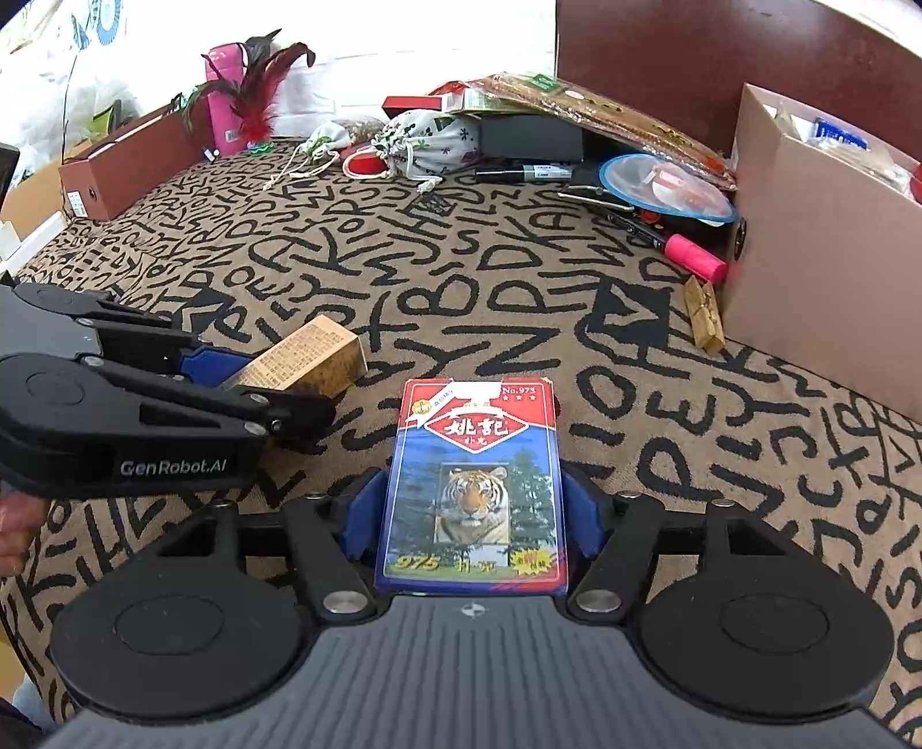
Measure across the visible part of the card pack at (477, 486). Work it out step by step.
Real span ≈ 5.3 cm
Edges: (388, 486), (560, 486)
Span in pixels = 560 - 388 = 172 px
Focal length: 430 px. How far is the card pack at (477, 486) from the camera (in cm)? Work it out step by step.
Depth = focal length · real span / span in pixels = 430 · 5.3 / 172 = 13.2 cm
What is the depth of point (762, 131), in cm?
16.9
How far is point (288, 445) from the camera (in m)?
0.173
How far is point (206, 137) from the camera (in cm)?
51.0
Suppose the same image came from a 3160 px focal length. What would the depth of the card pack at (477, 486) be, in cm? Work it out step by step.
Depth = focal length · real span / span in pixels = 3160 · 5.3 / 172 = 97.4 cm
